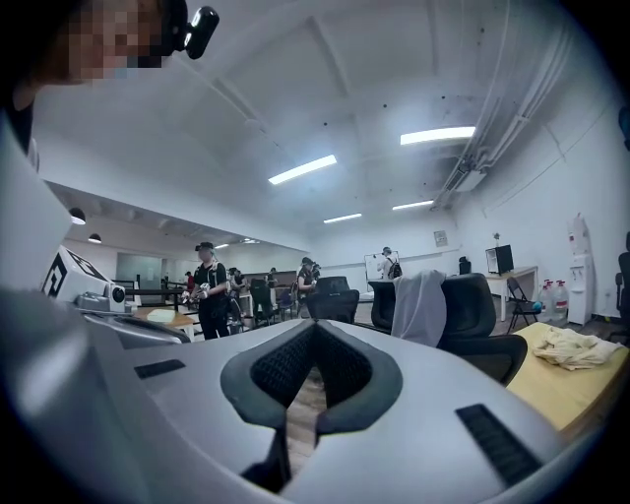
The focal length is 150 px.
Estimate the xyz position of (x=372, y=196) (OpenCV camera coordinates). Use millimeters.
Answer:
(1833, -1727, 4549)

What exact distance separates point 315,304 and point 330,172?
3.280 m

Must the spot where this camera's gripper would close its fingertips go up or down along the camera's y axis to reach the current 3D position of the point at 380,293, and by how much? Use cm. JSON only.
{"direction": "down", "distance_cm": 8.9}

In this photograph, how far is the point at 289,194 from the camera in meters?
4.311

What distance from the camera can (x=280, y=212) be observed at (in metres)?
4.957

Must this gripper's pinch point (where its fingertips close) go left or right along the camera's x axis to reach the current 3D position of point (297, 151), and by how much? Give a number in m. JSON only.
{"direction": "left", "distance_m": 0.393}

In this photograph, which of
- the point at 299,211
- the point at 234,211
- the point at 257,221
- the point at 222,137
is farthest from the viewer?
the point at 299,211

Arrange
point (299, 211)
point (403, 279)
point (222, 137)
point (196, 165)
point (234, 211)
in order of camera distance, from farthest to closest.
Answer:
point (299, 211)
point (234, 211)
point (196, 165)
point (222, 137)
point (403, 279)

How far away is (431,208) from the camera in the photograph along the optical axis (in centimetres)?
441.9

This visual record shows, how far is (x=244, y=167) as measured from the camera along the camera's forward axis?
10.031 ft

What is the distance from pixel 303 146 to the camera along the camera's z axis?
8.825 ft

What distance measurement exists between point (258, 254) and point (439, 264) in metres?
6.431

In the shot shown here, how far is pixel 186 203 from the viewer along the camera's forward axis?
2526 mm

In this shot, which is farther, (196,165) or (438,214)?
(438,214)

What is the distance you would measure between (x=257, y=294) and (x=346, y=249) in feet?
11.814

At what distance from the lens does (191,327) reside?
48.30 inches

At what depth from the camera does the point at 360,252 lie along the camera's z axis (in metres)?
5.342

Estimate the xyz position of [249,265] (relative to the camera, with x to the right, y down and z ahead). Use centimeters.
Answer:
(-245.3, 59.7, 513.4)

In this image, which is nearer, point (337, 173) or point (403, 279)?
point (403, 279)

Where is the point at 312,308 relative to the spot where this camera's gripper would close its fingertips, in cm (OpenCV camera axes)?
(-3.3, 51.8, 125.4)

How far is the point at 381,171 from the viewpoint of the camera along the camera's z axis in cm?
340.4

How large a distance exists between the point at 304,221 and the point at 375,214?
2.760 meters

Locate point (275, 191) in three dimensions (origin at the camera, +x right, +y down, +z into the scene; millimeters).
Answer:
(-1222, -1695, 4120)

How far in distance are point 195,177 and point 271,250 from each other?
3.396 m

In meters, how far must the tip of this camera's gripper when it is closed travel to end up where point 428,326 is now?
0.238

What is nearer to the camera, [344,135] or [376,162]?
[344,135]

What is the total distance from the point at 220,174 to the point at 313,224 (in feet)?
12.635
